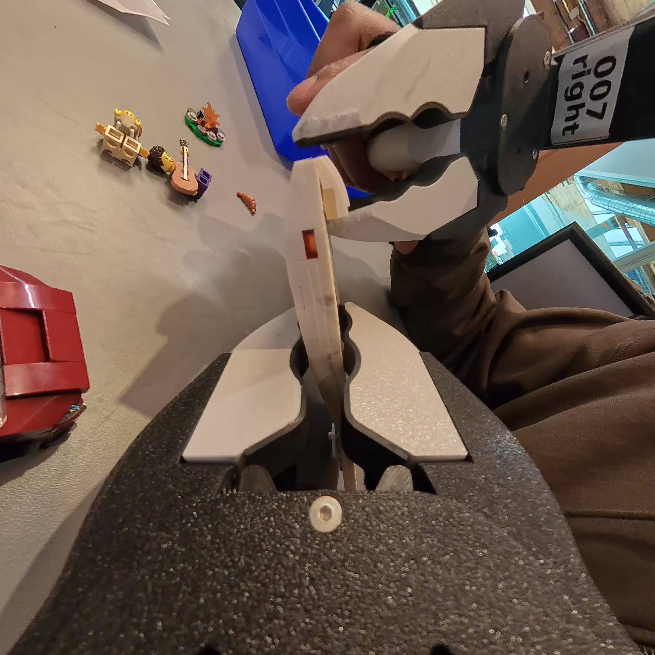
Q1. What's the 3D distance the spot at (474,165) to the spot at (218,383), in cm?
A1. About 15.6 cm.

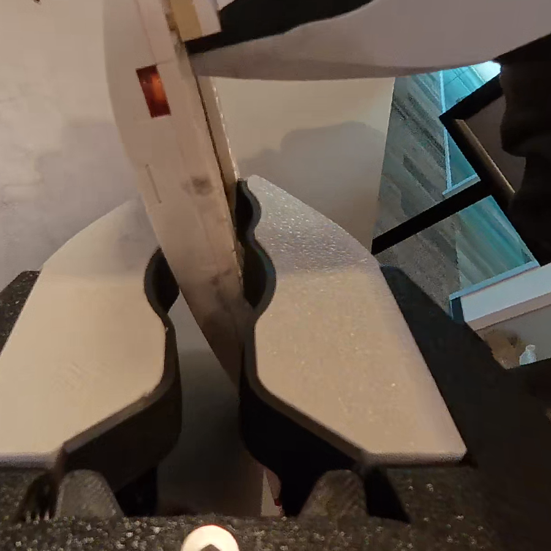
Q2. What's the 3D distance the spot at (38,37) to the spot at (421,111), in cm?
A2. About 360.2 cm.

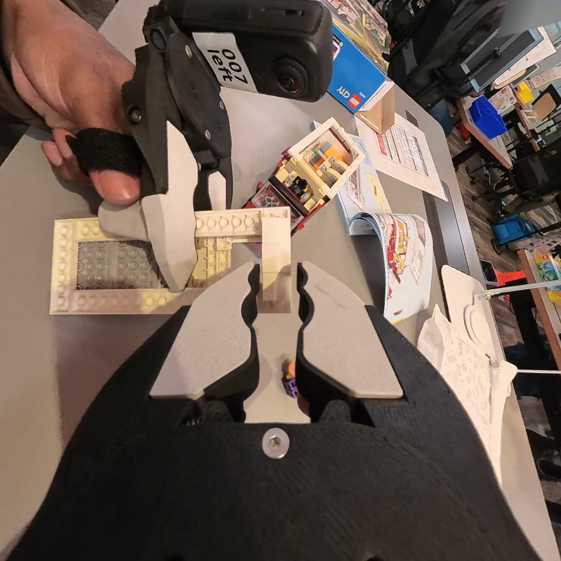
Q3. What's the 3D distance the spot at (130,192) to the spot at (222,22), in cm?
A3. About 10.7 cm.

